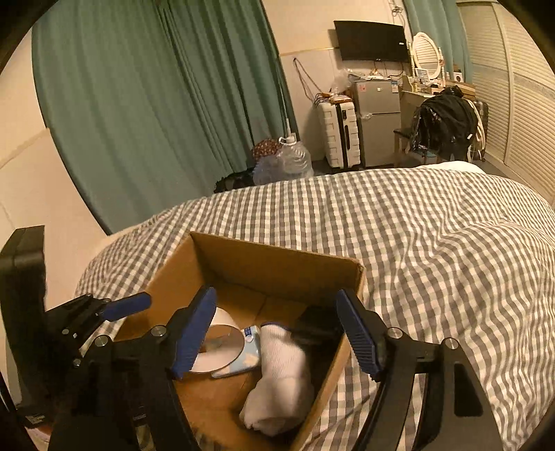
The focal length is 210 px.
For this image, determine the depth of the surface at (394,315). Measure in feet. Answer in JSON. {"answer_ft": 0.7}
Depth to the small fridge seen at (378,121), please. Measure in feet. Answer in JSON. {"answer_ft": 4.9}
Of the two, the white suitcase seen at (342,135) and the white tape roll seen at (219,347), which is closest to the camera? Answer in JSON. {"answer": "white tape roll"}
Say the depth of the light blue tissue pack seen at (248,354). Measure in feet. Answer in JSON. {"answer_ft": 0.7}
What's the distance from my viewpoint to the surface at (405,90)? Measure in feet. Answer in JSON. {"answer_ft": 4.7}
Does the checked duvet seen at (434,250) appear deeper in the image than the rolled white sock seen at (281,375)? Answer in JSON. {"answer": true}
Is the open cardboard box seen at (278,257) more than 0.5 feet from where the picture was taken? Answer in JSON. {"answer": true}
